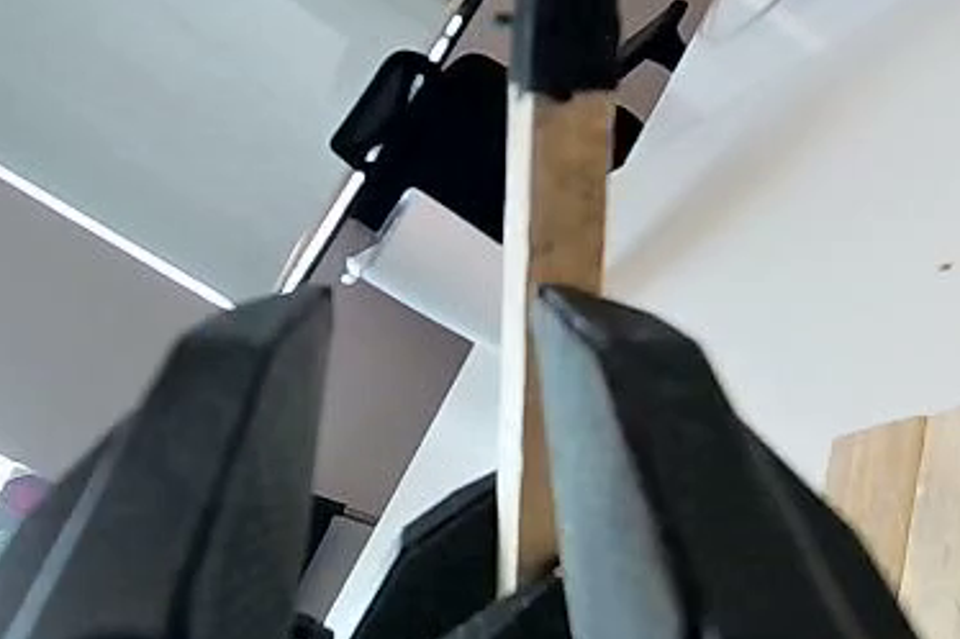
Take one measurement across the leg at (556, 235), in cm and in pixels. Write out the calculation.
Real span ≈ 1.3 cm
Endpoints: (503, 233), (603, 238)
Span in the image = √((603 − 503)² + (238 − 233)²) = 100 px
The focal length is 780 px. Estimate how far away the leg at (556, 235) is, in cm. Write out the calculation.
Distance = focal length × real span ÷ span in the image = 780 × 1.3 ÷ 100 = 10.1 cm
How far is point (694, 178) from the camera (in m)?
0.589
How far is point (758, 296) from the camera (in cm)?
41.1
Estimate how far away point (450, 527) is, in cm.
15.1
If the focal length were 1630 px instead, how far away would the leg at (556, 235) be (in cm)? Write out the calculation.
Distance = focal length × real span ÷ span in the image = 1630 × 1.3 ÷ 100 = 21.2 cm
